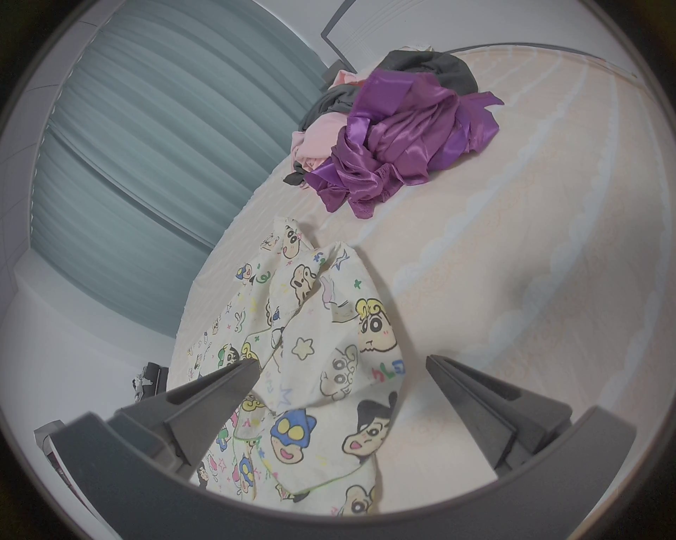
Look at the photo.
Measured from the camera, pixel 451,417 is 0.07 m away.
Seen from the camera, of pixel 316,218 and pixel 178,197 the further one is pixel 178,197.
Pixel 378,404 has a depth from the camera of 0.09 m.
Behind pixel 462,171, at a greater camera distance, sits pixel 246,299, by 0.13 m.
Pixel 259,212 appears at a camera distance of 0.62 m.
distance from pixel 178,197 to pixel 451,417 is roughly 1.78 m
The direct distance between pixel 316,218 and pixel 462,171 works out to 0.21 m.
